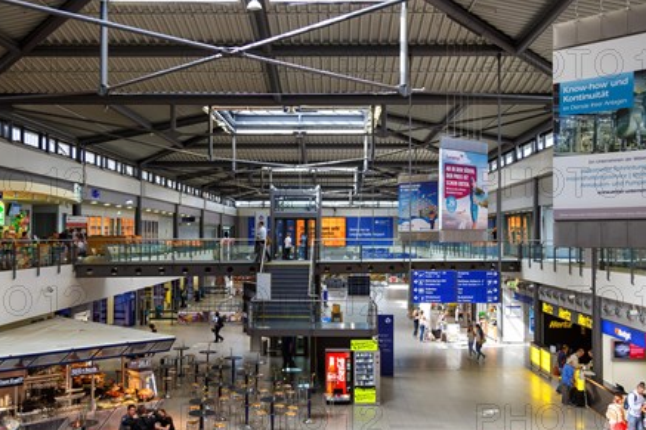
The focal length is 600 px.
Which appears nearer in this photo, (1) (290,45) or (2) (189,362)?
(1) (290,45)

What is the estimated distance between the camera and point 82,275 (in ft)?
70.6

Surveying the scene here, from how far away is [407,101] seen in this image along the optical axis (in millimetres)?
20340

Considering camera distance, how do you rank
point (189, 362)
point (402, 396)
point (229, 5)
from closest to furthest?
1. point (229, 5)
2. point (402, 396)
3. point (189, 362)

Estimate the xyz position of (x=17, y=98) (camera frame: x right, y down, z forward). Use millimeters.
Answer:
(-10059, -3836, 19904)

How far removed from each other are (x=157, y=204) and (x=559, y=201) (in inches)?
1393

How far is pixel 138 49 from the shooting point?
58.4 ft

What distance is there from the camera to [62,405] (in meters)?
15.2

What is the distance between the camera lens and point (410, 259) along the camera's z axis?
2150cm

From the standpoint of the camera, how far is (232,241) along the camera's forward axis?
23.2 metres

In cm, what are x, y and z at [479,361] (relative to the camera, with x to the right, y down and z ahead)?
(631, 589, 2415)

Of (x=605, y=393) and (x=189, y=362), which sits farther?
(x=189, y=362)

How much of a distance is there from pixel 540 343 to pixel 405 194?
28.0 feet

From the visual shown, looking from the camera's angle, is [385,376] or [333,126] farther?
[333,126]

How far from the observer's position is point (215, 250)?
23.2 metres

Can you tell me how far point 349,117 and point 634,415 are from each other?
16.7 m

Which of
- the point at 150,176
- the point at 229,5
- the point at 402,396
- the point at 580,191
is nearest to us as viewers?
the point at 580,191

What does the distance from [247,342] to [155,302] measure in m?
12.0

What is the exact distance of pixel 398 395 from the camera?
61.3ft

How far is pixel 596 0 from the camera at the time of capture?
1331 centimetres

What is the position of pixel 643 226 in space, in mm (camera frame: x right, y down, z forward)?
(3599, 133, 6747)

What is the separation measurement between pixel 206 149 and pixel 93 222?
7.32m

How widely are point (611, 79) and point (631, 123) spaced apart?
59cm
